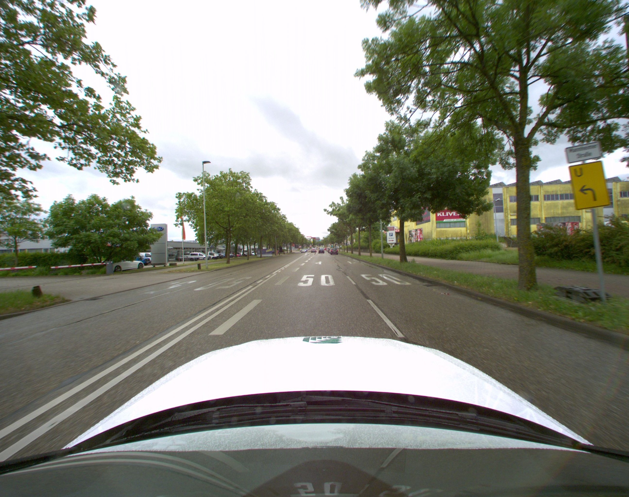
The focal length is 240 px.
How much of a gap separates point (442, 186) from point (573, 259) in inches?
268

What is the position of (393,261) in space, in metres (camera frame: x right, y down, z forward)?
(5.39, 1.06, 17.01)

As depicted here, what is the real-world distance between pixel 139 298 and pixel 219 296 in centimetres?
363

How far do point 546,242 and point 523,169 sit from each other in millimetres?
8913

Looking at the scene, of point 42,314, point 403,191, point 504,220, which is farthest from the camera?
point 504,220

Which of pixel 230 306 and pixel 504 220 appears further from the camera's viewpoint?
pixel 504 220

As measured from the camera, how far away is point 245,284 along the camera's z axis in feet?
33.4

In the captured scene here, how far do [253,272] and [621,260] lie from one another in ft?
58.2

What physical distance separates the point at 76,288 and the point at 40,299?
156 inches

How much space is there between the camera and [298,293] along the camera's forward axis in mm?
7987

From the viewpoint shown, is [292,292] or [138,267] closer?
[292,292]

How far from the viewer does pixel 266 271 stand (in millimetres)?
16409

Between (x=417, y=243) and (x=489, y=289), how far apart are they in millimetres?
26642

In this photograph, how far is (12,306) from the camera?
764 cm

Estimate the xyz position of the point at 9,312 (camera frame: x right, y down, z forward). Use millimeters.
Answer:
(-9635, 2004, 7327)

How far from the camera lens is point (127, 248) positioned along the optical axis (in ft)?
64.0

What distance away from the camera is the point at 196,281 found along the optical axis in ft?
44.0

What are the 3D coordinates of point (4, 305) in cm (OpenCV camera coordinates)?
(-1019, 186, 762)

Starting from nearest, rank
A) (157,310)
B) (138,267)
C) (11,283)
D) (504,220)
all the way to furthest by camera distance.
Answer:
(157,310) < (11,283) < (138,267) < (504,220)

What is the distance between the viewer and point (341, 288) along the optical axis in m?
8.84

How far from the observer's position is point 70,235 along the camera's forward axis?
19311mm

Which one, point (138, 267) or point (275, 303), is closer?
point (275, 303)

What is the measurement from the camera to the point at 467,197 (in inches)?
499
